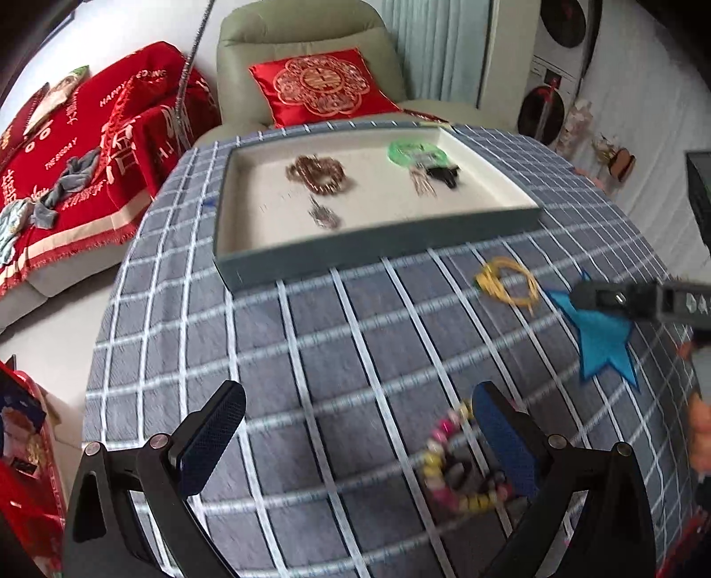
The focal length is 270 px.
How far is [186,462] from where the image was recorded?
0.191ft

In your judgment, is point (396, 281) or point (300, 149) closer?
point (396, 281)

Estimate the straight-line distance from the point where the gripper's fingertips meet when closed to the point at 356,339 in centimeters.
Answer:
3.6

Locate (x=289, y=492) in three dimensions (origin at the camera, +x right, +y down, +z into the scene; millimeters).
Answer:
(-35, 94, 111)

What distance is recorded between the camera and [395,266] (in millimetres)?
199

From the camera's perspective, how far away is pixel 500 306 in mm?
181

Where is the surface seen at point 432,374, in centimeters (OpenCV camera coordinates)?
(4.3, 4.1, 15.1)

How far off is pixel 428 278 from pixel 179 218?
0.260m

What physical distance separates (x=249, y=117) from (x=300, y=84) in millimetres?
248

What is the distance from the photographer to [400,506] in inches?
4.24

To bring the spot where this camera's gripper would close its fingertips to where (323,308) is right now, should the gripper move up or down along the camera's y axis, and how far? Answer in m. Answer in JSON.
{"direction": "up", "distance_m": 0.032}

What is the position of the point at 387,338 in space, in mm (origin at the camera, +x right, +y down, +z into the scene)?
(17, 20, 165)

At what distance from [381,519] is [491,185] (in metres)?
0.331

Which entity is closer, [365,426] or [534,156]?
[365,426]

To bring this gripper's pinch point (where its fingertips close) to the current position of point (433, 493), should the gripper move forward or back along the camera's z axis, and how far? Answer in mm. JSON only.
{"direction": "back", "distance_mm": 21}

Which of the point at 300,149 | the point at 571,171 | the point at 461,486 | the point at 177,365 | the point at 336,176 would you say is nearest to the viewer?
the point at 461,486

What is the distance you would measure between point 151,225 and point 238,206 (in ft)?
0.371

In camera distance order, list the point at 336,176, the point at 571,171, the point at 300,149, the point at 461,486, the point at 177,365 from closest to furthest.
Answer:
1. the point at 461,486
2. the point at 177,365
3. the point at 336,176
4. the point at 300,149
5. the point at 571,171

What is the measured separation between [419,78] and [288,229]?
48.98 inches

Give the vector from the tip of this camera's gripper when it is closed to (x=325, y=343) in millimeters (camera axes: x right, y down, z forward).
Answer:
(-20, -12, 31)

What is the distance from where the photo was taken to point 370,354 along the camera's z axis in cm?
15.8

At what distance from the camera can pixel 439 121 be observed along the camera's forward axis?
65.3 centimetres

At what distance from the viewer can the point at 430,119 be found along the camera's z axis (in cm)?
66.1

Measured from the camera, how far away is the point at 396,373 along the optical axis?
0.151 m

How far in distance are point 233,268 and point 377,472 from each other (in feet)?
0.481

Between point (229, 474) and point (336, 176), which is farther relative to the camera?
point (336, 176)

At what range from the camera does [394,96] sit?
0.901m
